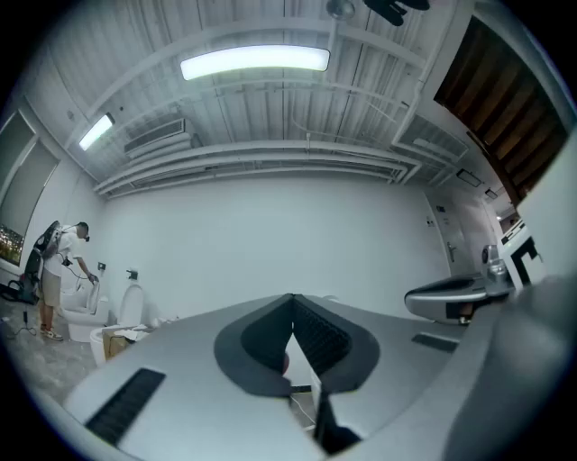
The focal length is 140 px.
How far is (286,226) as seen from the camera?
146.9 cm

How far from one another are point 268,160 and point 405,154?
2.126m

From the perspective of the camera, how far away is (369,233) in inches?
58.50

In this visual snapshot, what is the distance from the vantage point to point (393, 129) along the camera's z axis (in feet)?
4.381

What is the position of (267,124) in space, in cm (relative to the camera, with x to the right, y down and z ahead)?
(-27.7, -128.8, 141.7)

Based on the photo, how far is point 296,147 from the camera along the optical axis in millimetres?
1374

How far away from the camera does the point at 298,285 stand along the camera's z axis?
1232 millimetres

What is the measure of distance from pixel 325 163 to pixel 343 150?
0.315m

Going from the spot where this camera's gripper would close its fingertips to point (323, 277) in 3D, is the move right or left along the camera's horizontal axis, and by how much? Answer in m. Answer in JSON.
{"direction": "right", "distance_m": 0.318}

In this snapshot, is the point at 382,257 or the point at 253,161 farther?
the point at 253,161

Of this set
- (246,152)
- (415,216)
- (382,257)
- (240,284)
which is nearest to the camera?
(240,284)

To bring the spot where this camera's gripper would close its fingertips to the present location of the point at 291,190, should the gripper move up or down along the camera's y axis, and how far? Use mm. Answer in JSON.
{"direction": "up", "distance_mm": 543}

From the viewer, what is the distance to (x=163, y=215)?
4.850ft

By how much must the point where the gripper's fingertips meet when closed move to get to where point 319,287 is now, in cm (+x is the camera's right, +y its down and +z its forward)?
(27.7, 51.0, 112.0)

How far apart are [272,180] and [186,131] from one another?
1231 millimetres

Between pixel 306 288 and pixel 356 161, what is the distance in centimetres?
166.6

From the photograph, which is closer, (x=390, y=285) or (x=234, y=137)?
(x=390, y=285)

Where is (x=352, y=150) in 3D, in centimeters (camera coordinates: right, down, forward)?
(75.9, -94.9, 142.1)

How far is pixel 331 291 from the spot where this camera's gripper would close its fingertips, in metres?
1.298

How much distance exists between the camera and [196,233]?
4.593 feet

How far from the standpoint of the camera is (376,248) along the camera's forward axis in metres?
1.418

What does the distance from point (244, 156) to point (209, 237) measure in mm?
1025

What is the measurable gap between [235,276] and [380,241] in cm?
165.3

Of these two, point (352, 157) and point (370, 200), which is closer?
point (352, 157)

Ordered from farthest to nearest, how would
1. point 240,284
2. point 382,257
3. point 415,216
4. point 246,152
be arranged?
point 415,216, point 246,152, point 382,257, point 240,284

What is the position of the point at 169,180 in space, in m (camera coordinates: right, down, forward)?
(-1.882, -0.768, 1.657)

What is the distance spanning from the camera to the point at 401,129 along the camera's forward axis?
113.5cm
